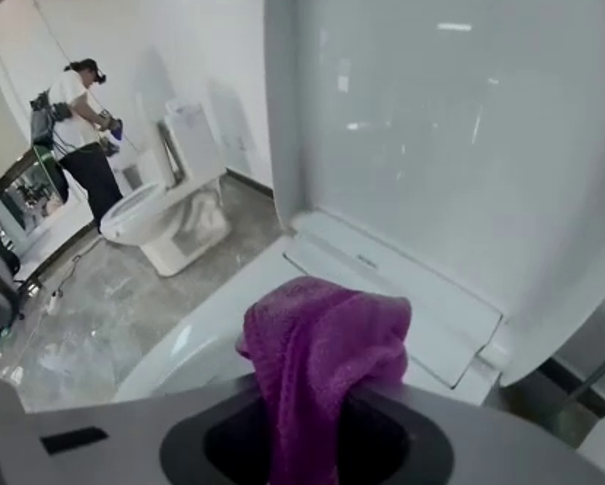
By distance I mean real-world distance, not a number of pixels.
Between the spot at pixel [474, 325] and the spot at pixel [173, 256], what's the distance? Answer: ~128.9 cm
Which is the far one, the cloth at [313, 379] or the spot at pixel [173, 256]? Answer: the spot at pixel [173, 256]
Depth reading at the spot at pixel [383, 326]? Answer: ~10.3 cm
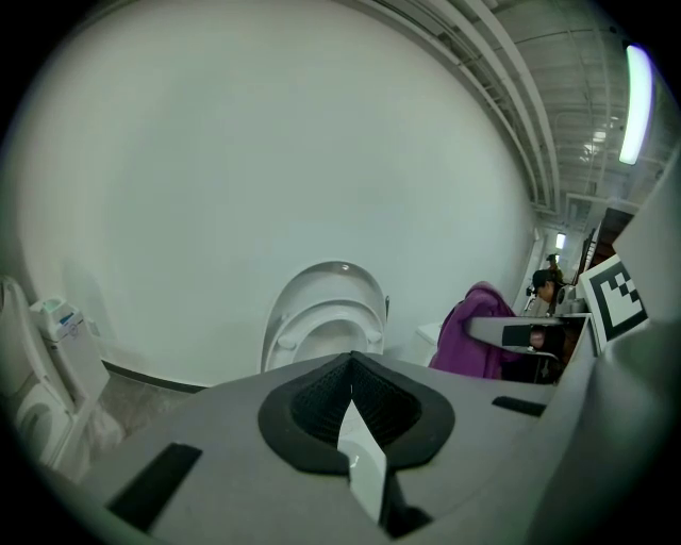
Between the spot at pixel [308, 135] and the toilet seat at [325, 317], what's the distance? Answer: ~72.1 cm
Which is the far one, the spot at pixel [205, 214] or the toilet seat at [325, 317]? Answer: the spot at pixel [205, 214]
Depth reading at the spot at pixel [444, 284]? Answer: ~114.2 cm
